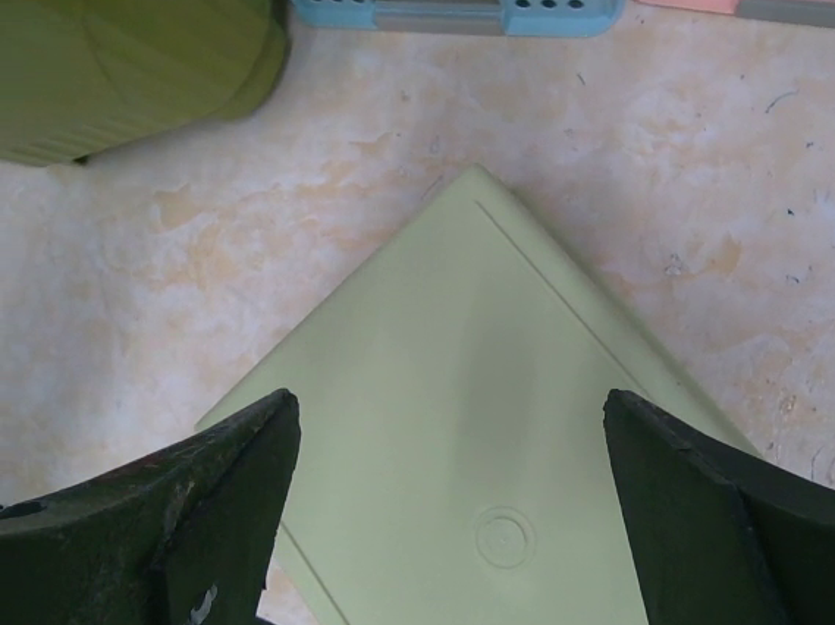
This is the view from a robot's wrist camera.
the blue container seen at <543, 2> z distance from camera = 12.3 inches
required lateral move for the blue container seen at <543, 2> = right
